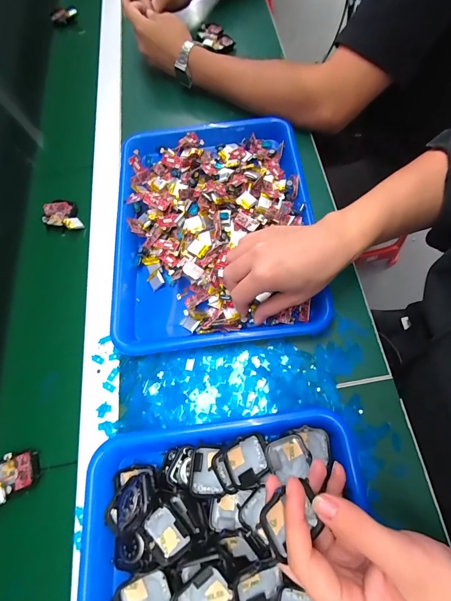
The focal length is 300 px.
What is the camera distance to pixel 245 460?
0.287 meters

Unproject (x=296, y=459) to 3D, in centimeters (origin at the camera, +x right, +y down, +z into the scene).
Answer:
(6.9, 15.0, 28.2)

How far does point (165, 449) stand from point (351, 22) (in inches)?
21.65

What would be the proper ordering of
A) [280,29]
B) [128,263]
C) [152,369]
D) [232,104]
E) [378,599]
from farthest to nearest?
[280,29], [232,104], [128,263], [152,369], [378,599]

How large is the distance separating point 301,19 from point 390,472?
1.144 metres

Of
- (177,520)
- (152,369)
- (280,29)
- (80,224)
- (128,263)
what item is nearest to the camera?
(177,520)

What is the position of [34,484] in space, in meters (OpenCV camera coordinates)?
(-0.189, 0.184, 0.329)

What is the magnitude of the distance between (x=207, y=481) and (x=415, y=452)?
0.208 m

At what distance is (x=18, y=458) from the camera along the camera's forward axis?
13.13 inches

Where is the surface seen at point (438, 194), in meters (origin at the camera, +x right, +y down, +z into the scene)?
(0.239, -0.118, 0.314)

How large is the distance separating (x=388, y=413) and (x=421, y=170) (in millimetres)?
271

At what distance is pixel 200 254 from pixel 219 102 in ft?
1.023

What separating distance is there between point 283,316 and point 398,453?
7.15 inches

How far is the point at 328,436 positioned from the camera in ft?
0.923

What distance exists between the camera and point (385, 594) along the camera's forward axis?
0.542 ft

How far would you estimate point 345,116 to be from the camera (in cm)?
42.3

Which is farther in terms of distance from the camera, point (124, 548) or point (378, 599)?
point (124, 548)

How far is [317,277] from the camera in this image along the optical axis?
0.286 m

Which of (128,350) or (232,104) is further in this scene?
(232,104)

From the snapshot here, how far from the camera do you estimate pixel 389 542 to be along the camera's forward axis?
17.0cm

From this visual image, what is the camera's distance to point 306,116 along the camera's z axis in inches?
17.02

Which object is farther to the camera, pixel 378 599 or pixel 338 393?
pixel 338 393

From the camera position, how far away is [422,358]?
0.320 metres
